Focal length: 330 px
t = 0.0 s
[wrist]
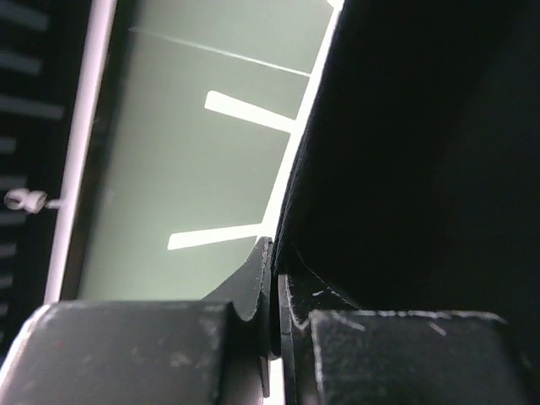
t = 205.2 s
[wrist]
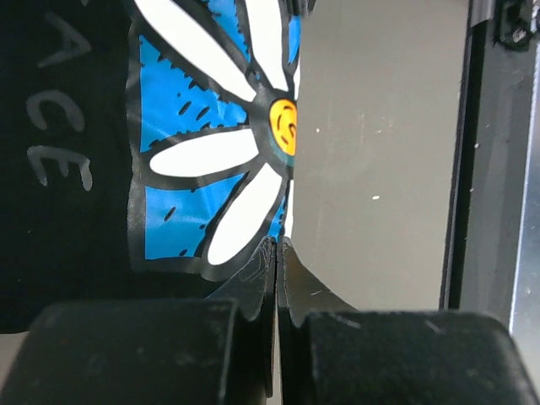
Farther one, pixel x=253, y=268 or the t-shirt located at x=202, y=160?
The t-shirt located at x=202, y=160
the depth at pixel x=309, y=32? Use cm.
26.5 centimetres
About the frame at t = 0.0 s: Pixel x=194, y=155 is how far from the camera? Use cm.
109.6 centimetres
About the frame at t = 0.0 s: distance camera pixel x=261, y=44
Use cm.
95.2 centimetres
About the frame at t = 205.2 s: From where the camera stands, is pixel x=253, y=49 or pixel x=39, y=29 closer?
Pixel x=39, y=29
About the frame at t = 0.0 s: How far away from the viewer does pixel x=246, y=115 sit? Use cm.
100.6 centimetres
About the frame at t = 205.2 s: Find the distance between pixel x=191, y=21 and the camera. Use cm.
18.4 centimetres
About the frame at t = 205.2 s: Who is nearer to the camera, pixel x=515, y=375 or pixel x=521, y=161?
Pixel x=515, y=375
